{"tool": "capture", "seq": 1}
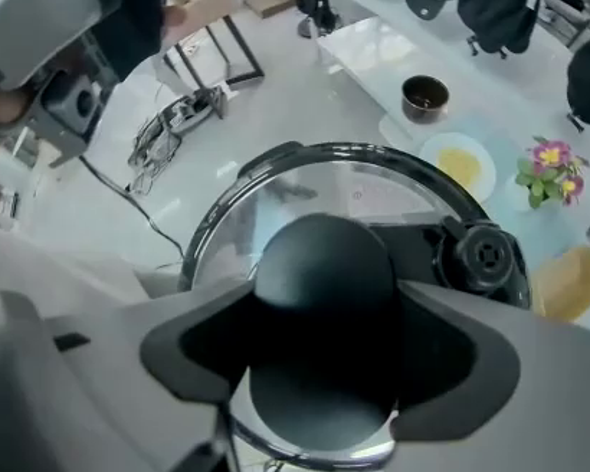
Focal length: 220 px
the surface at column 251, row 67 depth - 1.355 metres
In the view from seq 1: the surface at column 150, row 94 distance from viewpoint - 1.708 metres
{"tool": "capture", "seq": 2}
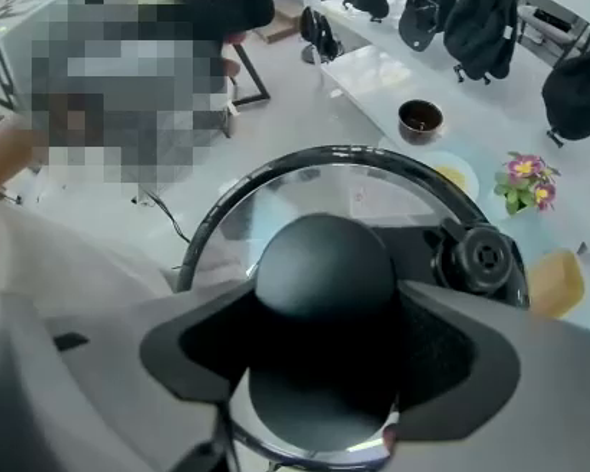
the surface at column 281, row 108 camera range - 1.437 metres
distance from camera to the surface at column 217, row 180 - 1.389 metres
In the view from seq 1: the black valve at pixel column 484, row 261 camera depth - 0.098 metres
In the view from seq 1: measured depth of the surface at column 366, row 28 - 0.971 metres
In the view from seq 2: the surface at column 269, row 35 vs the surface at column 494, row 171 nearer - The surface at column 494, row 171
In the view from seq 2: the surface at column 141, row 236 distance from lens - 1.444 metres
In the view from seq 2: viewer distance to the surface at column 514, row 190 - 0.250 metres
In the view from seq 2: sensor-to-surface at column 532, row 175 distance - 0.218 metres
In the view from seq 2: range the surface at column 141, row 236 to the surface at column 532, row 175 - 1.913 metres
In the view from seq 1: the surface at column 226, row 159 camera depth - 1.272 metres
